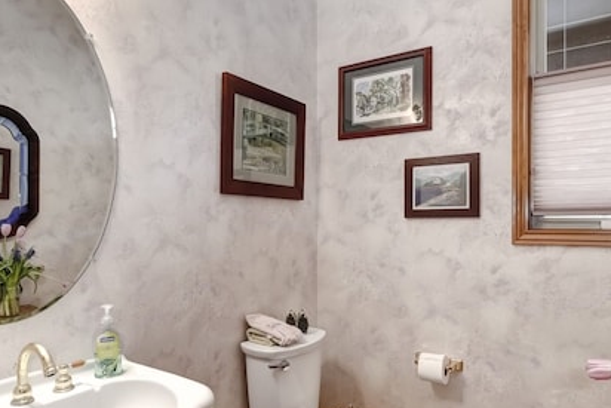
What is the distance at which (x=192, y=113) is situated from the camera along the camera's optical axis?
1.60 metres

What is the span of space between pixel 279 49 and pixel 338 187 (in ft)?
2.37

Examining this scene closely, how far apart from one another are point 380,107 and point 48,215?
1.52 meters

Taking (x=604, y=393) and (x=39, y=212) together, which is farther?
(x=604, y=393)

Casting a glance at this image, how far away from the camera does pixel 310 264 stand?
2.25 meters

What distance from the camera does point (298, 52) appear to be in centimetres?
220

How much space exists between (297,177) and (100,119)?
1030mm

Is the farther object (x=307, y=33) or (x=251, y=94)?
(x=307, y=33)

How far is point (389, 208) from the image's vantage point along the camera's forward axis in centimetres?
211

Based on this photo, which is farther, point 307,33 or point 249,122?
point 307,33

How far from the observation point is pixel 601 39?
179 centimetres

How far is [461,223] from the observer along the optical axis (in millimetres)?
1940

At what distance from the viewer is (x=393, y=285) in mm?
2075

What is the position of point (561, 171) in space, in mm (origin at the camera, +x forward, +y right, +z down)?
(1800, 1005, -125)

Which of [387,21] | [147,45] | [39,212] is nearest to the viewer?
[39,212]

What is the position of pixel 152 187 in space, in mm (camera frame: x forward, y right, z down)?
(1445, -516, -53)

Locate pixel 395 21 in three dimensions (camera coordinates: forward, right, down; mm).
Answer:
(2130, 416, -855)

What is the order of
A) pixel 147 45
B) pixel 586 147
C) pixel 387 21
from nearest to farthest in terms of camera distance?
pixel 147 45
pixel 586 147
pixel 387 21

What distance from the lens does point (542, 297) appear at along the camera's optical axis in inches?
69.5

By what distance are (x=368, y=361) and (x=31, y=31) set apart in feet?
6.13

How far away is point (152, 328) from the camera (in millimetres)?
1429

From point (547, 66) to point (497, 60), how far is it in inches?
7.9

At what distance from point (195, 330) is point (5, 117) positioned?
92cm
